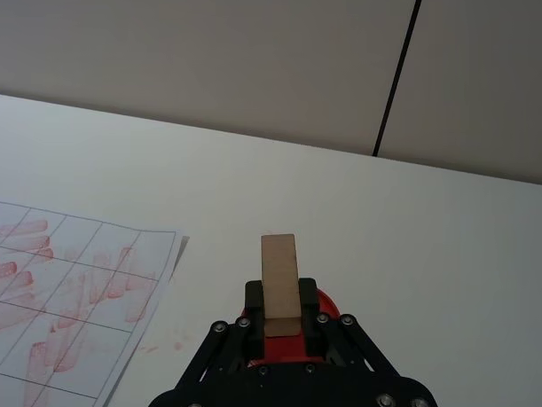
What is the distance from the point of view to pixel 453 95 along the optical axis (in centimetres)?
29.2

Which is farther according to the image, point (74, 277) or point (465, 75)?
point (465, 75)

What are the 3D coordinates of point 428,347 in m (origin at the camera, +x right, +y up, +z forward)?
(0.102, -0.093, 0.225)

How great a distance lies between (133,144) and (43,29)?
149mm

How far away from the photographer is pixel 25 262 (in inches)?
9.98

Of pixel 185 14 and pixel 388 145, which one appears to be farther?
pixel 388 145

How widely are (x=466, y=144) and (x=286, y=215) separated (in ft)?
0.601

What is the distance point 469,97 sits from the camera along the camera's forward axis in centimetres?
29.1

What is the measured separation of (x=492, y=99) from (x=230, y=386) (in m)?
0.303

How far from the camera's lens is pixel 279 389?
10.3 centimetres

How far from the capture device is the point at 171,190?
30.2 cm

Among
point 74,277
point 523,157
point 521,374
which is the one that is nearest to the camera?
point 521,374

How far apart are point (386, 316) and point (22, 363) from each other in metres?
0.231

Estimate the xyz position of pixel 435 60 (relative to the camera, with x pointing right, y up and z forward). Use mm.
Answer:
(132, 115, 277)

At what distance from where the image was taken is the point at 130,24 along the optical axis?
1.048 feet

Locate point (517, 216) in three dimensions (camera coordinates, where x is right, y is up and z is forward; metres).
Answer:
(0.203, -0.011, 0.285)

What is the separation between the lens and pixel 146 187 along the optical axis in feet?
0.992

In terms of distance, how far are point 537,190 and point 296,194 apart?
209 mm

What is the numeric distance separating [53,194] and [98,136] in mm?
80

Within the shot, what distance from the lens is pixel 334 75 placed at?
12.05 inches

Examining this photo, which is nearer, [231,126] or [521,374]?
[521,374]

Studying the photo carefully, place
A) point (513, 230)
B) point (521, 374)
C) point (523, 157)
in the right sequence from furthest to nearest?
point (523, 157), point (513, 230), point (521, 374)

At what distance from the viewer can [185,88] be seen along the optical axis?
352mm
